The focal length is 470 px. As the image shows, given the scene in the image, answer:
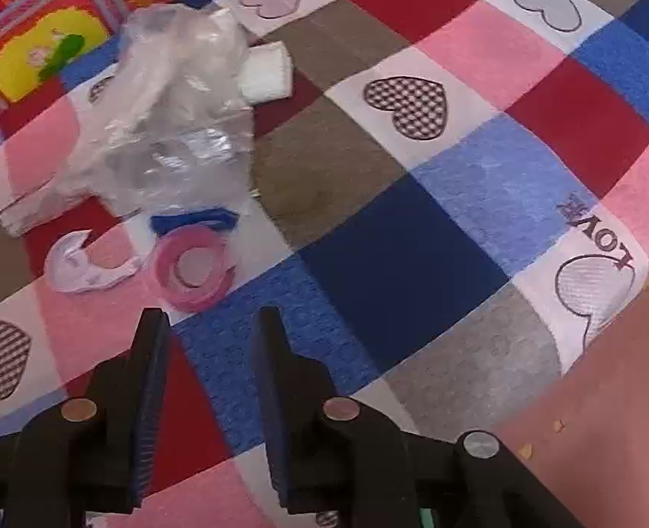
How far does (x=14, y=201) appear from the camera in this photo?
0.292 m

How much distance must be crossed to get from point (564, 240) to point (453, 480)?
0.178 m

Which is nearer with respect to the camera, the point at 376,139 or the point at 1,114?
the point at 376,139

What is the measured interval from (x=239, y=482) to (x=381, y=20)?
302mm

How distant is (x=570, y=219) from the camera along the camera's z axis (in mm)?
220

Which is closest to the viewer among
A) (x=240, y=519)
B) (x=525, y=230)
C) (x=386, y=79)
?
(x=240, y=519)

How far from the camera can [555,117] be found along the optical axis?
0.246 m

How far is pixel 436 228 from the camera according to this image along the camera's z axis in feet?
0.762

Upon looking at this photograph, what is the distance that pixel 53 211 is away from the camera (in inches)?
11.04

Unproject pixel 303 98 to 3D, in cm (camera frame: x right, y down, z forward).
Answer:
(-1.1, -10.4, 28.3)

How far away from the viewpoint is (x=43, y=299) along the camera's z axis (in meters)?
0.256

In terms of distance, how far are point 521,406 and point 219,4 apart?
1.184ft

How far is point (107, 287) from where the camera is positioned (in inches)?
9.88

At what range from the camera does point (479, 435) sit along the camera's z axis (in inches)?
3.25

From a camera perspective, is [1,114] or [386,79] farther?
[1,114]

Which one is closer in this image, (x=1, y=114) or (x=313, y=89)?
(x=313, y=89)

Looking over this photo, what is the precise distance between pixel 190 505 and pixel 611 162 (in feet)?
0.924

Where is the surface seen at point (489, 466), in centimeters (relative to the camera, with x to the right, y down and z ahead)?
(3.1, 3.6, 7.5)

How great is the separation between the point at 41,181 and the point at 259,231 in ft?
0.601

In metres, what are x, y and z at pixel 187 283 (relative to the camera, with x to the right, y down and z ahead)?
(-0.073, 0.011, 0.245)

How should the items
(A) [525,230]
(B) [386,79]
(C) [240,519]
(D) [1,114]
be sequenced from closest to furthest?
1. (C) [240,519]
2. (A) [525,230]
3. (B) [386,79]
4. (D) [1,114]

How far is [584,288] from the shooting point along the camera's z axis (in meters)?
0.205

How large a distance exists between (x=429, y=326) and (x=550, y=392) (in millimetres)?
68
